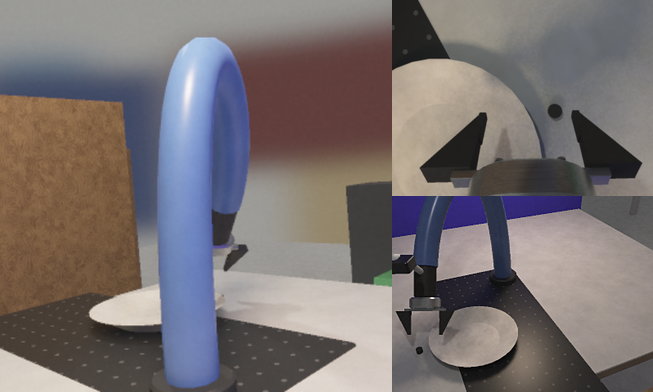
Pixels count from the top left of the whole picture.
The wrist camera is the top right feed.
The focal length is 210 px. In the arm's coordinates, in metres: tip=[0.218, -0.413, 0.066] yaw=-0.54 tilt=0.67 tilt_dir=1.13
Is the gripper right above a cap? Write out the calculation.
Cap: pixel (554, 111)
Spot straight below the gripper: (533, 111)
Offset right in the image ≈ 0.023 m
Offset up in the image ≈ 0.000 m
Image right, in the arm's axes = (cos(yaw), sin(yaw)) = (cos(-0.54), sin(-0.54)) = (0.858, -0.514)
Image up, in the arm's axes = (-sin(yaw), cos(yaw)) = (0.514, 0.858)
Move = offset right × image right + offset up × image up = 0.023 × (0.858, -0.514) + 0.000 × (0.514, 0.858) = (0.020, -0.012) m
New position = tip + move = (0.218, -0.413) + (0.020, -0.012) = (0.238, -0.425) m
Length of the move = √(0.020² + (-0.012)²) = 0.023 m
Lined up (within 0.02 m)? 0.023 ≥ 0.02, so no
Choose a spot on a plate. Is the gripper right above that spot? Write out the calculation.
Plate: pixel (428, 122)
Spot straight below the gripper: (533, 111)
Offset right in the image ≈ -0.119 m
Offset up in the image ≈ -0.010 m
Image right, in the arm's axes = (cos(yaw), sin(yaw)) = (cos(-0.54), sin(-0.54)) = (0.858, -0.514)
Image up, in the arm's axes = (-sin(yaw), cos(yaw)) = (0.514, 0.858)
Move = offset right × image right + offset up × image up = -0.119 × (0.858, -0.514) + (-0.010) × (0.514, 0.858) = (-0.107, 0.053) m
New position = tip + move = (0.218, -0.413) + (-0.107, 0.053) = (0.111, -0.360) m
Length of the move = √((-0.107)² + 0.053²) = 0.119 m
Lined up (within 0.02 m)? 0.119 ≥ 0.02, so no
